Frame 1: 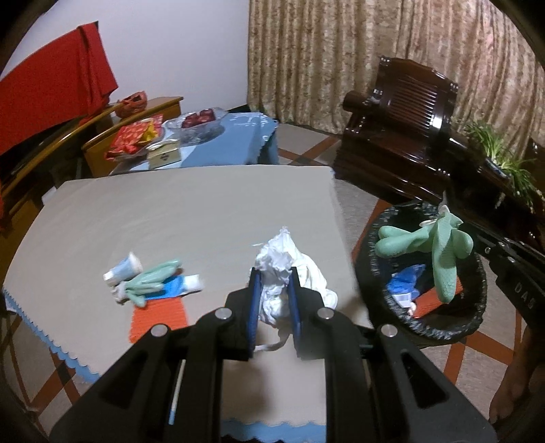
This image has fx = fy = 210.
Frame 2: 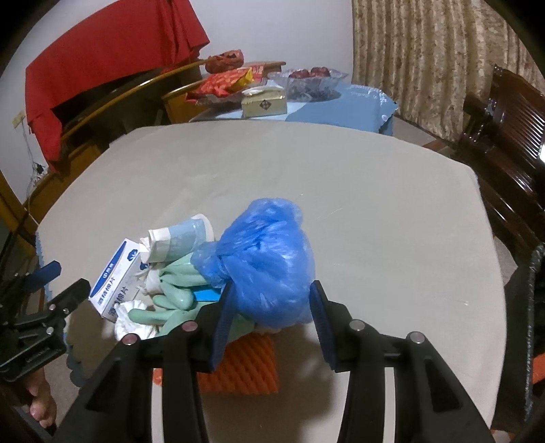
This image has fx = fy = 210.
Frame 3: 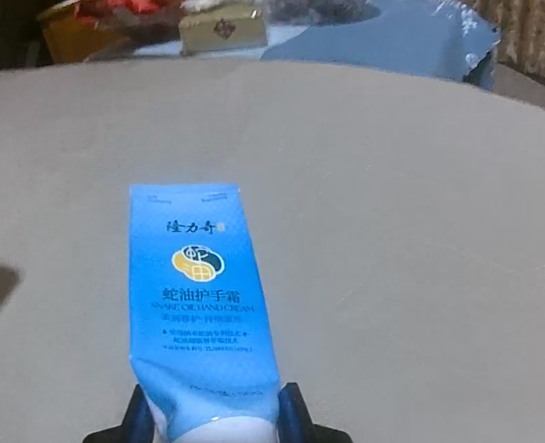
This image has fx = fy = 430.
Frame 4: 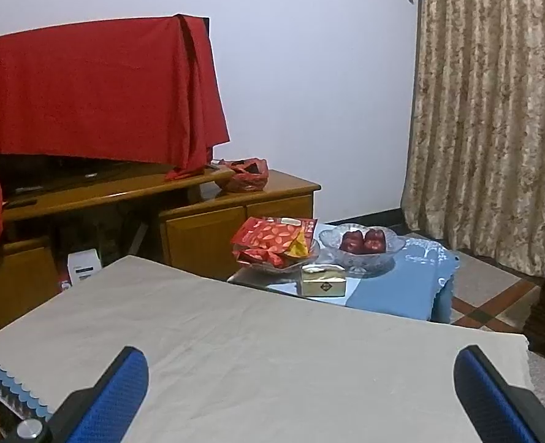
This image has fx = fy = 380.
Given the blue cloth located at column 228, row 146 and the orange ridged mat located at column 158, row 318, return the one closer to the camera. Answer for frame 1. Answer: The orange ridged mat
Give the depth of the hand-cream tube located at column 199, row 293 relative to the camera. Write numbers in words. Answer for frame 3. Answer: Fourteen centimetres
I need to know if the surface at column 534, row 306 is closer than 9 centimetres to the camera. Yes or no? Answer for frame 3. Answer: No
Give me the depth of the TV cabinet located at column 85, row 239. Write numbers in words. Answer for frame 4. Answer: One hundred fifty-four centimetres
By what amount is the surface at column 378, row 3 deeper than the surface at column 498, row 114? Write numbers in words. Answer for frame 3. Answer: Forty centimetres
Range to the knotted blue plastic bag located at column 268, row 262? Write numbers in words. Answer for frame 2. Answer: Twelve centimetres
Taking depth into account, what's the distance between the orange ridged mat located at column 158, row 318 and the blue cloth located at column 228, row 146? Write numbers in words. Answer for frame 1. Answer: Sixty-two centimetres
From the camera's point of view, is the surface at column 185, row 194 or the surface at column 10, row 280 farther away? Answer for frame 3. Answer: The surface at column 10, row 280
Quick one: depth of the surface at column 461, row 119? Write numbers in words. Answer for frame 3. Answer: Thirty-six centimetres
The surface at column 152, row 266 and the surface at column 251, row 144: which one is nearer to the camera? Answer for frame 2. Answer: The surface at column 152, row 266
